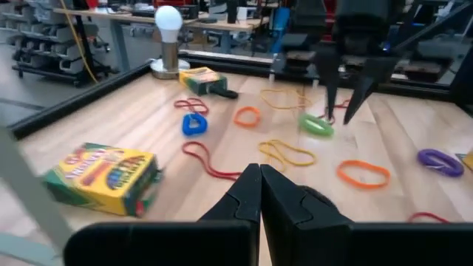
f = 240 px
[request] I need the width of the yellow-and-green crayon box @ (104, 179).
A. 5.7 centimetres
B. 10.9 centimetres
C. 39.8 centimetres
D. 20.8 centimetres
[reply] B. 10.9 centimetres
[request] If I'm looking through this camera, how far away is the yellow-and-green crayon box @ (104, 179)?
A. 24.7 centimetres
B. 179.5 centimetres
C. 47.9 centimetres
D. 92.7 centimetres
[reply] A. 24.7 centimetres
